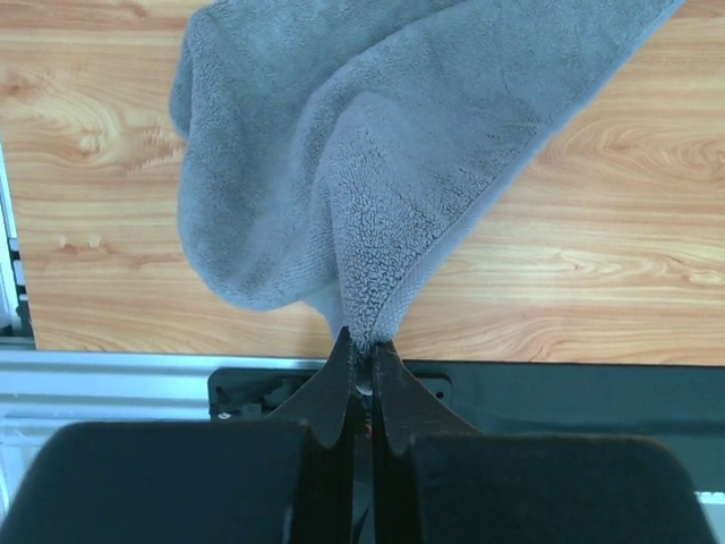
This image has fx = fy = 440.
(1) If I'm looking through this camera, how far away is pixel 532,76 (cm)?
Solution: That's 31 centimeters.
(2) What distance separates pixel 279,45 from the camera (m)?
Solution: About 0.29 meters.
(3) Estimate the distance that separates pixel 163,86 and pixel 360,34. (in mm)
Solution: approx 146 millimeters
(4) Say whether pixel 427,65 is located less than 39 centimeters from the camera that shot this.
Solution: yes
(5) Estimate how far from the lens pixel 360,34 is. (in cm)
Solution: The camera is 29 centimeters from pixel 360,34.
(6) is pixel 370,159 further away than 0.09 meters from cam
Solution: yes
